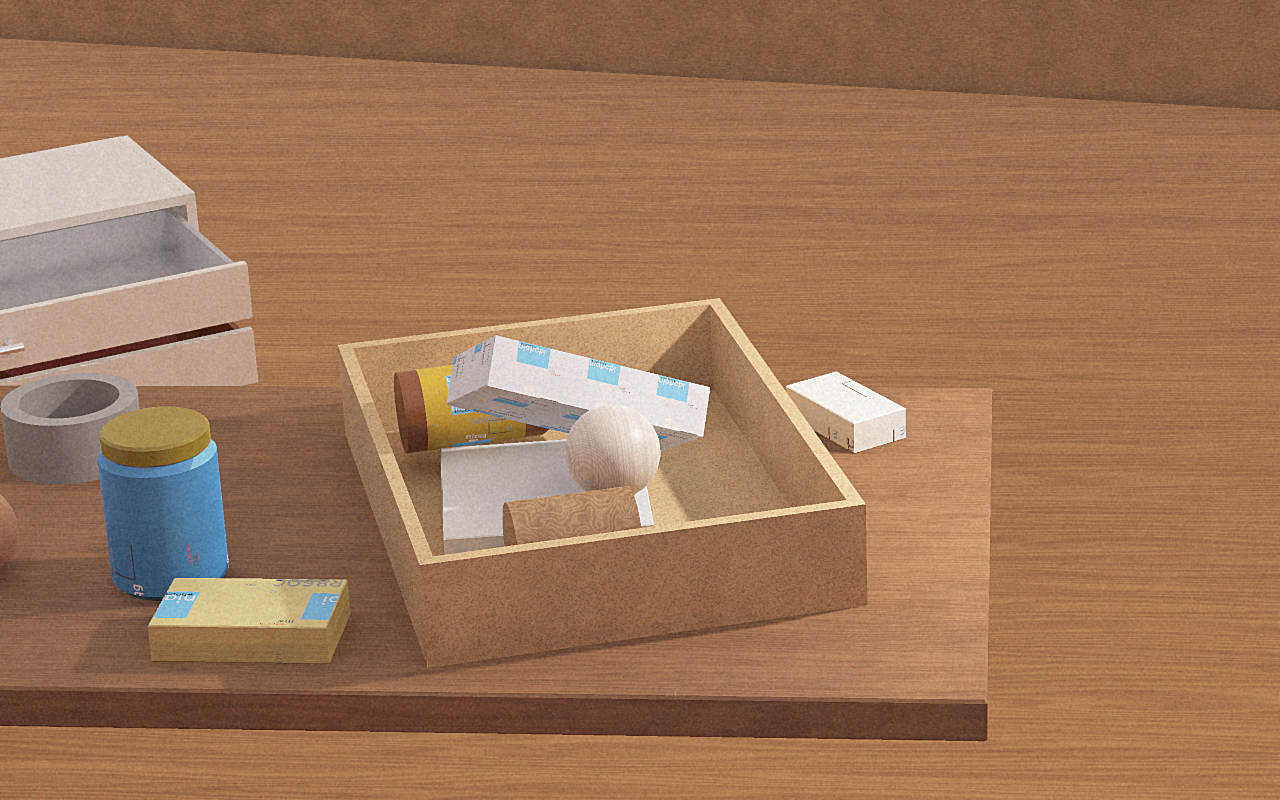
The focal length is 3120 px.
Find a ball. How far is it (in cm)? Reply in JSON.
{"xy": [612, 449], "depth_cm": 214.3}
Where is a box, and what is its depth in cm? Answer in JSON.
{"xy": [570, 389], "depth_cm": 218.6}
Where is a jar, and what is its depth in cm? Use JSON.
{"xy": [161, 500], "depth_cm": 211.7}
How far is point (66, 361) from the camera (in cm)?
397.6
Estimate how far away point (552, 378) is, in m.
2.182
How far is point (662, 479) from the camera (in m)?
2.297
